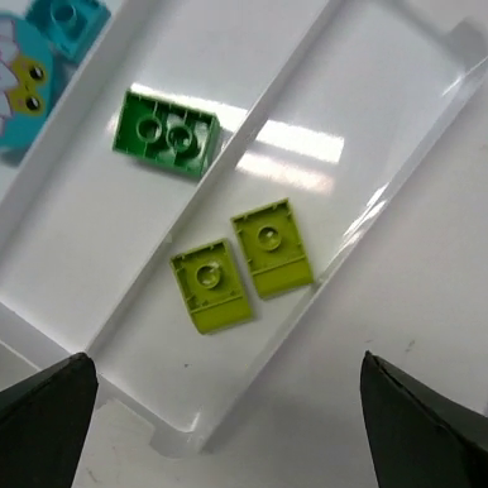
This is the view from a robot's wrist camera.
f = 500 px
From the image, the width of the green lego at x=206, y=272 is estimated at 32 millimeters.
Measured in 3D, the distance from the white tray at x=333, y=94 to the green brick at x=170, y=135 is 90 millimeters.
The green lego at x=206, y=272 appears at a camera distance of 268 millimeters.
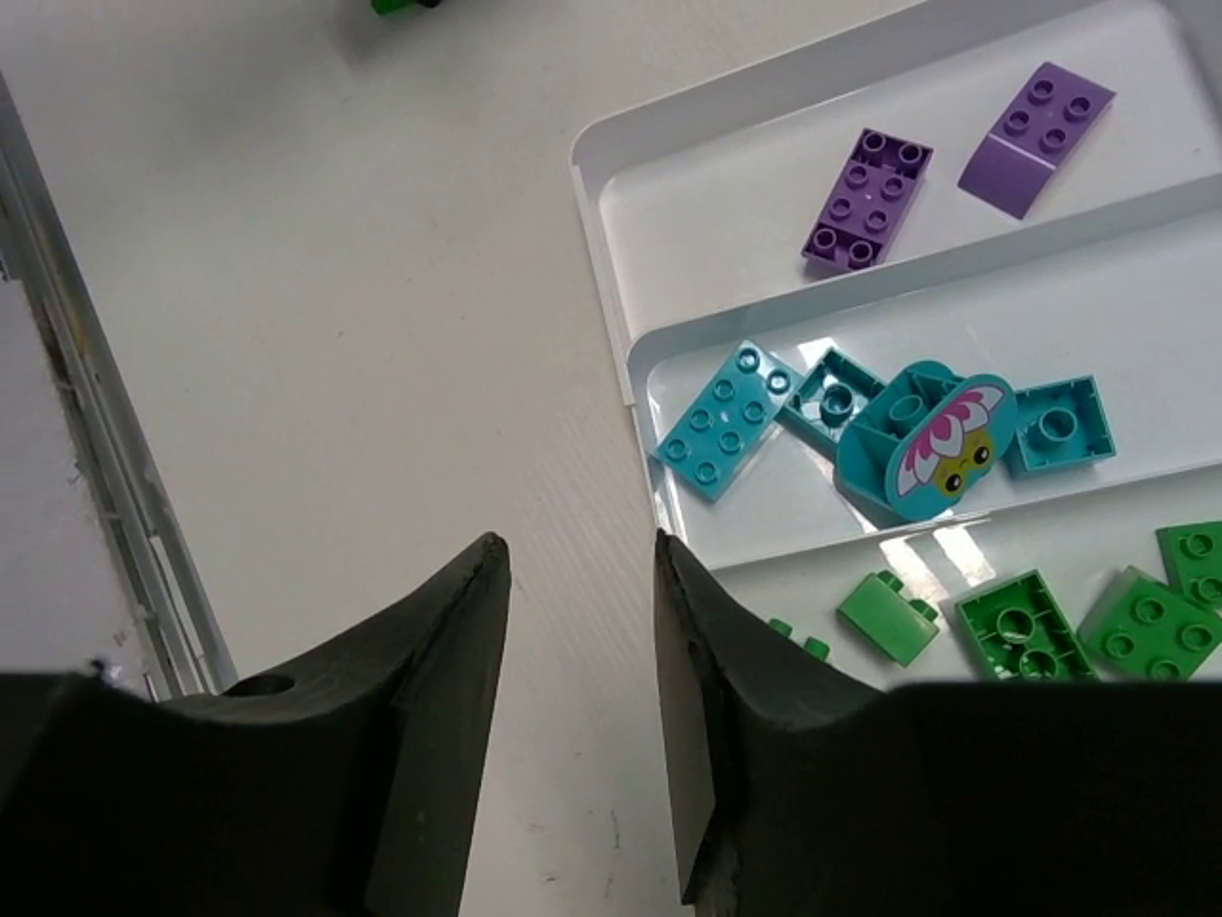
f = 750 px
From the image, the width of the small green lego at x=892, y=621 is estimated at 19 millimeters.
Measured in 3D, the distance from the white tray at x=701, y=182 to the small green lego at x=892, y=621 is 222 millimeters.
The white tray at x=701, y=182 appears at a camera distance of 362 millimeters.
